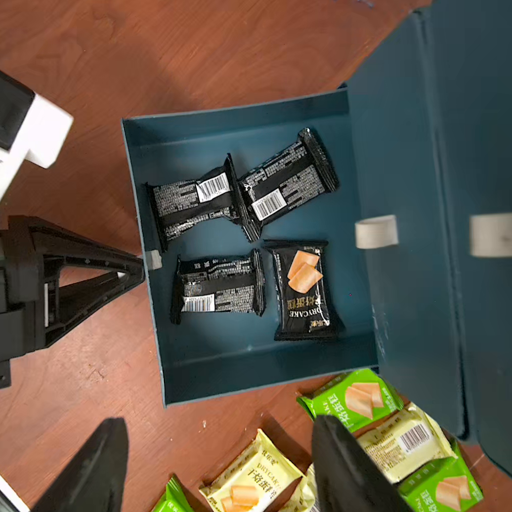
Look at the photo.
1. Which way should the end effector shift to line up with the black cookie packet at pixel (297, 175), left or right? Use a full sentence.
Relative to my fingers, the black cookie packet at pixel (297, 175) is on my right.
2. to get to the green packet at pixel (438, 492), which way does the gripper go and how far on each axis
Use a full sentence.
I can touch the green packet at pixel (438, 492) with my fingertips by moving 0.182m right, 0.218m down and 0.113m forward.
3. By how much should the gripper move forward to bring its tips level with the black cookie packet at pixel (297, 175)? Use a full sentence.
Along where the gripper points, the separation between its tips and the black cookie packet at pixel (297, 175) is 0.224m.
